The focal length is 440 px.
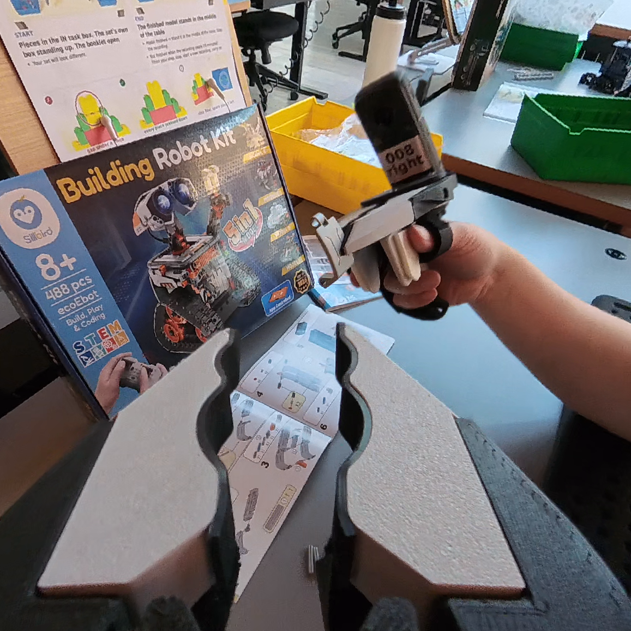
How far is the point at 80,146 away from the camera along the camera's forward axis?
44.6cm

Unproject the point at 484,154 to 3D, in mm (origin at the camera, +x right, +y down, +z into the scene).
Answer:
(364, -339, 1043)

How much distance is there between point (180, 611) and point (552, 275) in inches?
31.25

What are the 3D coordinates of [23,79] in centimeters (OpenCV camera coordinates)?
(-25.9, -20.3, 40.2)

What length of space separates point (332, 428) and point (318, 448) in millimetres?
38

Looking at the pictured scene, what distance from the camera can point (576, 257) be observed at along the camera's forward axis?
790 millimetres

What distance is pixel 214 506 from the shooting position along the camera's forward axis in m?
0.070

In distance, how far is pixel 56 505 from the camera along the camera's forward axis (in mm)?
69

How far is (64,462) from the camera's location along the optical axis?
0.078 metres

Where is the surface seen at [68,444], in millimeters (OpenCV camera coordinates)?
(-246, 130, 408)

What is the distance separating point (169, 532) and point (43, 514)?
0.89 inches

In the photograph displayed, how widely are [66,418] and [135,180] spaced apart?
247 millimetres

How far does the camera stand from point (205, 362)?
11.2cm

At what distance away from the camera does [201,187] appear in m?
0.465

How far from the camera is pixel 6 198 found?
1.106ft

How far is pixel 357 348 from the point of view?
119 millimetres

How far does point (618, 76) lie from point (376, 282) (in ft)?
5.132
